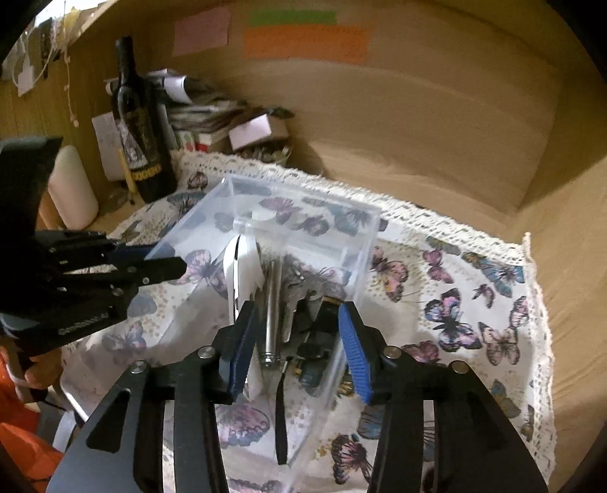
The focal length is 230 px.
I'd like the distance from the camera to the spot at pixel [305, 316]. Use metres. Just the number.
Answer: 0.198
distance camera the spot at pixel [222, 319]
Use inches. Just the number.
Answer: 8.0
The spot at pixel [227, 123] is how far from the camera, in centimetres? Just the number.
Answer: 31.9
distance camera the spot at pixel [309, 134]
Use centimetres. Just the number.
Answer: 36.2
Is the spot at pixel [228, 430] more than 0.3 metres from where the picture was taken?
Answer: no
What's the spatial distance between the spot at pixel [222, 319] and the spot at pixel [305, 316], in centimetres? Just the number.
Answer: 7.8
